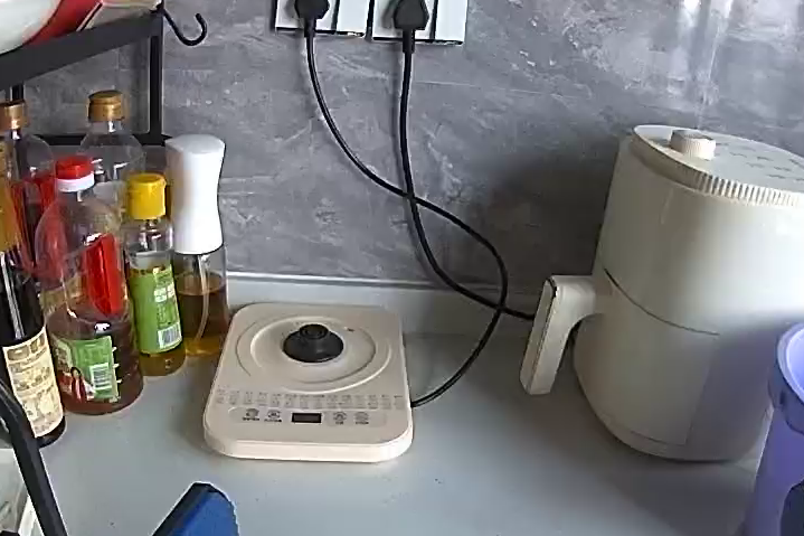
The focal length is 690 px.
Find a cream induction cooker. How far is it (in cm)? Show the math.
Location: (310, 384)
Edges: (213, 380), (407, 384)
Apparent size = √((407 - 213)² + (384 - 380)²) = 194 px
Actual size ≈ 16.9 cm
Depth = focal length × actual size / apparent size = 690 × 16.9 / 194 = 60.1 cm
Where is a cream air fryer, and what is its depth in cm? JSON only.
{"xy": [726, 238], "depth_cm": 48.7}
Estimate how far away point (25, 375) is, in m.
0.433
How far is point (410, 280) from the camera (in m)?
0.715
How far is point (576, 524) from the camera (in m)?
0.500
